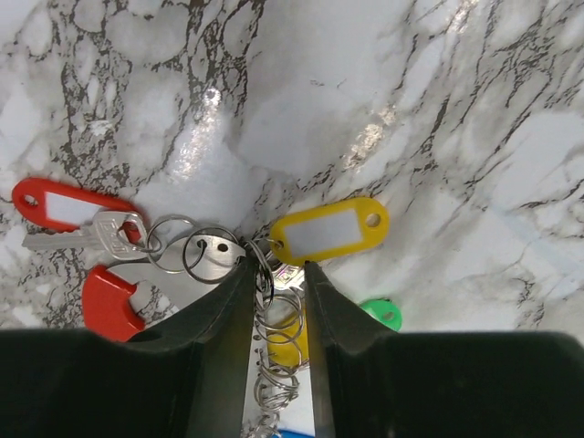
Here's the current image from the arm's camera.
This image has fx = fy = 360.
What does the yellow-tagged key at 351,225 measure lengthwise?
A) 0.050 m B) 0.079 m C) 0.032 m
A
How far away from the viewer does the yellow-tagged key at 351,225 sit?
A) 0.092 m B) 0.147 m
B
